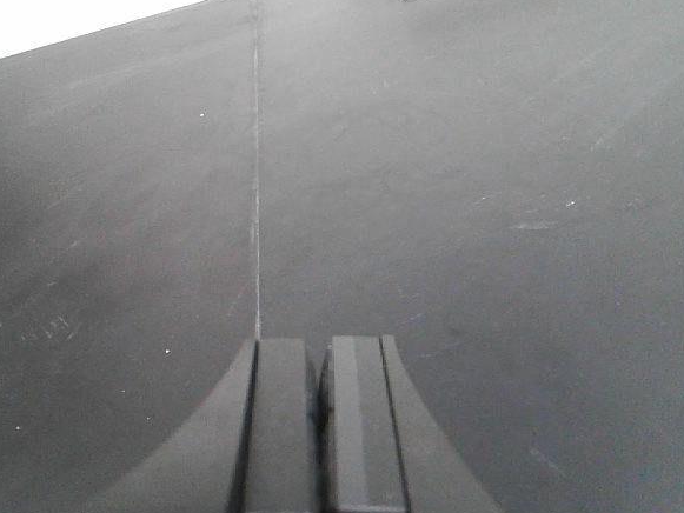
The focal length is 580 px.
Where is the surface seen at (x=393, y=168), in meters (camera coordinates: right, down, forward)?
(0.034, -0.057, 0.378)

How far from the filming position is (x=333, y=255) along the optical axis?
13.00 inches

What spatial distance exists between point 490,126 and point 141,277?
24.6cm

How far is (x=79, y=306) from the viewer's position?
0.35m

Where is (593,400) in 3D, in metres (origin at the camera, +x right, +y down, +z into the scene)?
(0.098, 0.056, 0.234)

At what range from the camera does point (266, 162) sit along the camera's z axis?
42.0 centimetres

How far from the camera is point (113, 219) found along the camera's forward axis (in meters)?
0.41

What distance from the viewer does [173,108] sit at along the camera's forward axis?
0.53 m

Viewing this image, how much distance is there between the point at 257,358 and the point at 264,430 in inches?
0.74

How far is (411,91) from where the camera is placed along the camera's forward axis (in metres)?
0.45

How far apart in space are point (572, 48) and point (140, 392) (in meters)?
0.38

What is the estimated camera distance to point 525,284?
0.28 m

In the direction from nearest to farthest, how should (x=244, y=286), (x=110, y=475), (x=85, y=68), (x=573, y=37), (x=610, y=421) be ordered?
1. (x=610, y=421)
2. (x=110, y=475)
3. (x=244, y=286)
4. (x=573, y=37)
5. (x=85, y=68)

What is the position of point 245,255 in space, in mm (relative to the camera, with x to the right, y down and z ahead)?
(-58, 0, 348)

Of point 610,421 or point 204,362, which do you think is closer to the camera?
point 610,421

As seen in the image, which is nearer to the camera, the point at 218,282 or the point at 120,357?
the point at 120,357

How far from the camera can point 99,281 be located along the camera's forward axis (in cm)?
36.2

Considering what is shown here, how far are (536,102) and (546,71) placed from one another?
0.04 meters

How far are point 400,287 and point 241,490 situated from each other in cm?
22.7

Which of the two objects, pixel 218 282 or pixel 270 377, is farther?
pixel 218 282

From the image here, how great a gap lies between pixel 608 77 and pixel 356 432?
1.260 ft

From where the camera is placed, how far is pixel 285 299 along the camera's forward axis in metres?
0.31

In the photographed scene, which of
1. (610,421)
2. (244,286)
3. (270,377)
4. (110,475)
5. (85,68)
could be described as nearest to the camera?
(270,377)
